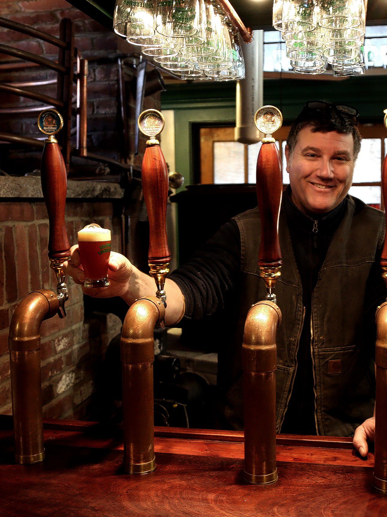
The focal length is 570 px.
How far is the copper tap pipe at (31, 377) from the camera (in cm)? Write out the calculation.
Endpoints: (37, 290), (20, 464)
True size: about 31.7 cm
Size in pixels = sqrt((37 - 20)^2 + (464 - 290)^2) = 175 px
Distance = focal length * true size / size in pixels = 570 * 31.7 / 175 = 103.3 cm
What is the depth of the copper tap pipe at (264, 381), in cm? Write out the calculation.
Endpoints: (262, 300), (258, 483)
True size: about 28.9 cm
Size in pixels = sqrt((262 - 258)^2 + (483 - 300)^2) = 183 px
Distance = focal length * true size / size in pixels = 570 * 28.9 / 183 = 90.0 cm
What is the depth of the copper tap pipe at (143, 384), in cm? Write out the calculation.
Endpoints: (144, 296), (134, 473)
True size: about 29.7 cm
Size in pixels = sqrt((144 - 134)^2 + (473 - 296)^2) = 177 px
Distance = focal length * true size / size in pixels = 570 * 29.7 / 177 = 95.6 cm
